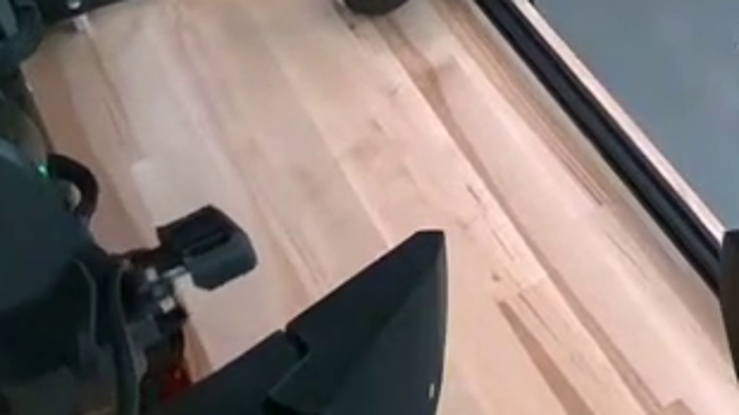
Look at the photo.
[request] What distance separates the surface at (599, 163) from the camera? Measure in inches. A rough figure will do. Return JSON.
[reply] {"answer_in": 23}
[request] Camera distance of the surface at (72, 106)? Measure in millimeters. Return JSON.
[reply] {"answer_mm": 644}
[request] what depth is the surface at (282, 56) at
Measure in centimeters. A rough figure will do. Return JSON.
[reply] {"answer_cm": 66}
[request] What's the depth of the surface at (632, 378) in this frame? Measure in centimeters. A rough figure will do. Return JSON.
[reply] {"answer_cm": 50}
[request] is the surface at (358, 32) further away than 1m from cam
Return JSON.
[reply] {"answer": false}
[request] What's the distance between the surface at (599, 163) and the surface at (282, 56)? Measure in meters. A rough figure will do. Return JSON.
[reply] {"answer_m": 0.28}
